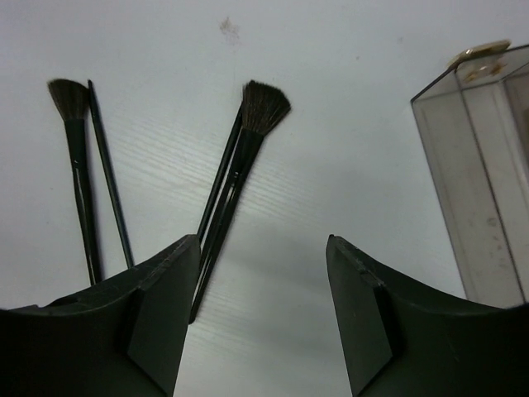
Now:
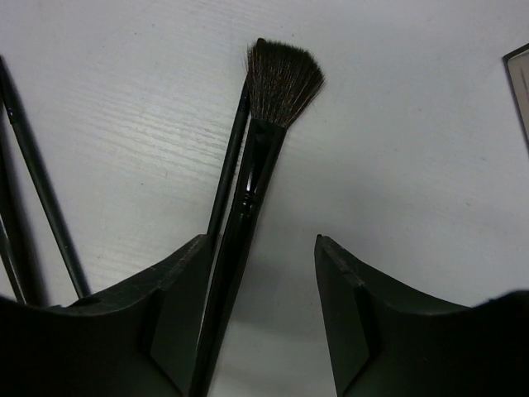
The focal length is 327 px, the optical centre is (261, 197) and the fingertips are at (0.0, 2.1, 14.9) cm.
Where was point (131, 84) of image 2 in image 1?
[169, 103]
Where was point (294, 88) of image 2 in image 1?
[270, 110]
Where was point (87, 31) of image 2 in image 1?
[145, 70]
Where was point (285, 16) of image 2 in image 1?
[268, 67]
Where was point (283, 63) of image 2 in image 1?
[263, 95]
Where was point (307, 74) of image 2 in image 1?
[278, 103]
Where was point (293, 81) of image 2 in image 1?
[269, 106]
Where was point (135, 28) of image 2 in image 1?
[174, 69]
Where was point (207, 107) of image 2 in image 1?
[216, 120]
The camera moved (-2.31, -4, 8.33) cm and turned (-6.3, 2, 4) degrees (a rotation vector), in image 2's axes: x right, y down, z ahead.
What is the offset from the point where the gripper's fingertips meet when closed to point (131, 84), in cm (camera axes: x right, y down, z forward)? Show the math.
Same point in image 1: (169, 103)
Lens distortion: small
Without the rotation = (169, 103) rotated by (6.3, -2, -4) degrees = (145, 69)
Disparity in y = 69 − 84 = -15 px
Pixels from centre = 69 − 197 = -128 px
Depth = (focal length × move down − pixels from centre × move ahead) / disparity = (327 × (-4) − (-128) × 8.33) / (-15) = (-1308 − (-1066.24)) / (-15) = -241.76 / (-15) = 16.1 cm
Right of the camera = (x − centre x) × depth / focal length = (131 − 261) × 16.1 / 327 = -6.4 cm
Down from the camera = (y − centre y) × depth / focal length = (84 − 197) × 16.1 / 327 = -5.6 cm
Offset = (right, down, depth) − fingertips = (-6.4, -5.6, 16.1) − (0.0, 2.1, 14.9) = (-6.4, -7.7, 1.2) cm
If I closed now, would that point be between the fingertips? no
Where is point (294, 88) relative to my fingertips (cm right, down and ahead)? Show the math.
Same point in image 1: (270, 110)
Lens distortion: small
Without the rotation = (270, 110) rotated by (6.3, -2, -4) degrees = (251, 70)
Disparity in x = 251 − 294 = -43 px
Pixels from centre = 251 − 261 = -10 px
Depth = (focal length × move right − pixels from centre × move ahead) / disparity = (327 × (-2.31) − (-10) × 8.33) / (-43) = (-755.37 − (-83.3)) / (-43) = -672.07 / (-43) = 15.6 cm
Right of the camera = (x − centre x) × depth / focal length = (294 − 261) × 15.6 / 327 = 1.6 cm
Down from the camera = (y − centre y) × depth / focal length = (88 − 197) × 15.6 / 327 = -5.2 cm
Offset = (right, down, depth) − fingertips = (1.6, -5.2, 15.6) − (0.0, 2.1, 14.9) = (1.6, -7.3, 0.7) cm
If I closed now, would that point be between the fingertips? no
